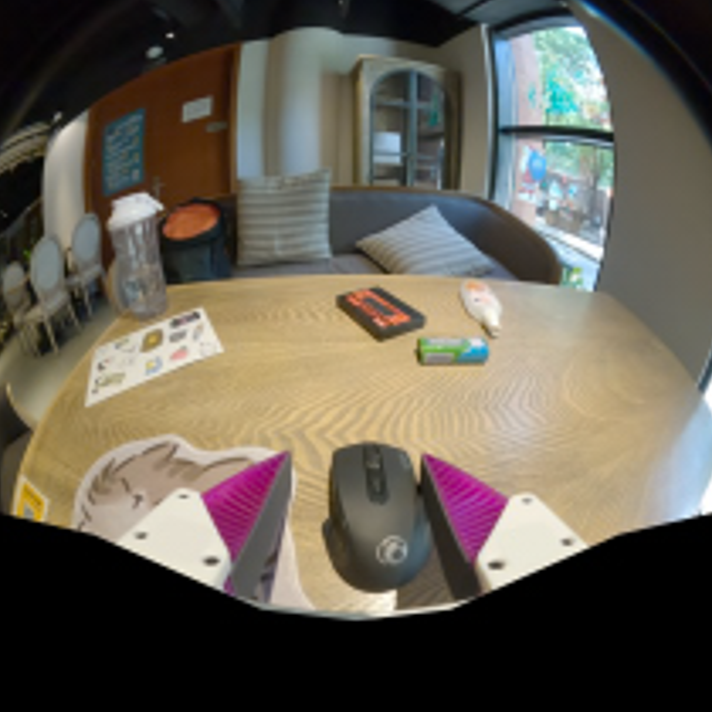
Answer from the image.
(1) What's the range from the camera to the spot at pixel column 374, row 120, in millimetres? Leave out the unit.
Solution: 1742
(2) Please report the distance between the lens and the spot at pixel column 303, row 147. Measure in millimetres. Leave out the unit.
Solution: 2025
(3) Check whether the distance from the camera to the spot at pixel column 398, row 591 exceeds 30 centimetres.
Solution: no
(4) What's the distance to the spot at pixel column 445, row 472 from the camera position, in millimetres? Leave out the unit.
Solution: 125
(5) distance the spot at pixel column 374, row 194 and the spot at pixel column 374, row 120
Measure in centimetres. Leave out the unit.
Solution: 118
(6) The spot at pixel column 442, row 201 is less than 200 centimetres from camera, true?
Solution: yes
